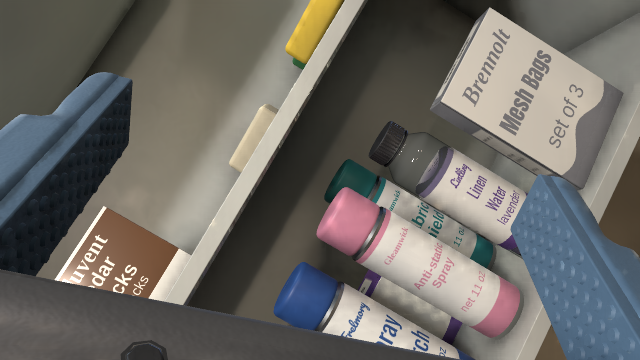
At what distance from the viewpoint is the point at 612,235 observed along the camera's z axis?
85.1 centimetres

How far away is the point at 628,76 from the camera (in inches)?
23.33

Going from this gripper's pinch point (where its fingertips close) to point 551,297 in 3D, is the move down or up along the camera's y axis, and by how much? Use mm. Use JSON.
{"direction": "down", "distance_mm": 34}

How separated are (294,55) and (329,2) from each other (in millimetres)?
63

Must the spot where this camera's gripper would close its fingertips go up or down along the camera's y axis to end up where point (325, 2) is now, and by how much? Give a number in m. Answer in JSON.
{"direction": "up", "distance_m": 0.166}

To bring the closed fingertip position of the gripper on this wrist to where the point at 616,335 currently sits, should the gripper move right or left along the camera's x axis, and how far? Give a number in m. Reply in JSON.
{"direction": "right", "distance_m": 0.053}

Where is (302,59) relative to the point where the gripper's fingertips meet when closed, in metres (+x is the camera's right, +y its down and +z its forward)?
(-0.022, -0.116, 0.409)

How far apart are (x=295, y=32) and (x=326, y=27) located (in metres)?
0.03

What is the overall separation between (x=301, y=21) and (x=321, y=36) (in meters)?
0.03

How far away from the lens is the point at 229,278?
0.75 meters

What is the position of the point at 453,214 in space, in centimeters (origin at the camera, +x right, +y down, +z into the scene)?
(13.4, 3.5, 55.4)

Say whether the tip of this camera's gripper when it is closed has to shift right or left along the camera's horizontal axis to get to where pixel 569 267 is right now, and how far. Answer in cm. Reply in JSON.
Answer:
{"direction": "right", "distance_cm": 5.3}

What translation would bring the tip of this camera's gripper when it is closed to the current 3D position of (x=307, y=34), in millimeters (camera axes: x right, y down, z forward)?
(-16, -139, 398)

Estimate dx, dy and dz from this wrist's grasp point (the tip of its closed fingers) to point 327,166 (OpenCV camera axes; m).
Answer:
(0.007, -0.013, 0.632)

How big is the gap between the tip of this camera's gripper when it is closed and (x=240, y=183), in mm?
346

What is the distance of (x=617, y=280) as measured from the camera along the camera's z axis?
11.6 cm

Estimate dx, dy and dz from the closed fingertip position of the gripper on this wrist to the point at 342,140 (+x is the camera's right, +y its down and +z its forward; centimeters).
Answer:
(2.8, -5.1, 63.9)

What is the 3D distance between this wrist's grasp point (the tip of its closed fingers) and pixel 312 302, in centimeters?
37.0

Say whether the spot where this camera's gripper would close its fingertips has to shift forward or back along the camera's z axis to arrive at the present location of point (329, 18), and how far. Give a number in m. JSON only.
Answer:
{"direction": "forward", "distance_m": 0.390}

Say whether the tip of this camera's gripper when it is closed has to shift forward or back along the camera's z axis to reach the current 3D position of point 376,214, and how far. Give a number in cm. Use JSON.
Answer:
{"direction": "forward", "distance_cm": 37.3}
